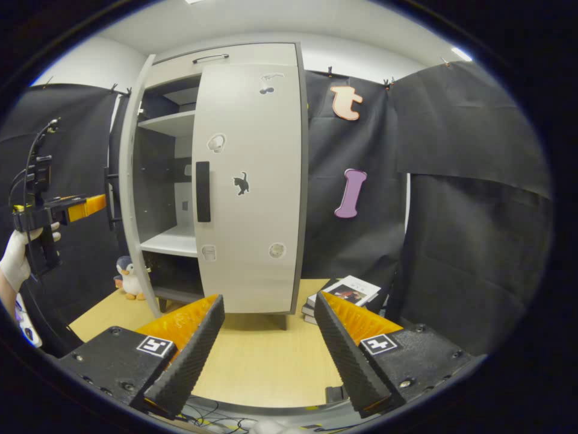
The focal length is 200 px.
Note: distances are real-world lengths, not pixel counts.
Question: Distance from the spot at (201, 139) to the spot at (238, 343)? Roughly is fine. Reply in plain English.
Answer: About 0.69 meters, straight-line.

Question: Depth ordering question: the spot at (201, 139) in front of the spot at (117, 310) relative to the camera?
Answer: Yes.

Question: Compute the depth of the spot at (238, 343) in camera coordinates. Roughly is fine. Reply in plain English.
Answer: Its depth is about 0.49 meters.

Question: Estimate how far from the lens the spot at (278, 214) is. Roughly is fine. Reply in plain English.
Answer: Close to 0.44 meters.

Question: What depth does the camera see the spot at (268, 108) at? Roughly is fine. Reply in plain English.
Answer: The camera is 0.37 meters from the spot at (268, 108).

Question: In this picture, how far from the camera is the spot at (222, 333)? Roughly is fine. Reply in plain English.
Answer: The spot at (222, 333) sits about 0.53 meters away.

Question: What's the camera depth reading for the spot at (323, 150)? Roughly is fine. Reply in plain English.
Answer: Around 0.90 meters.

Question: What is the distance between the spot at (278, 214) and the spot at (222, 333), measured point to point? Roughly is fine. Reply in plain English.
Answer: 0.52 meters or so.

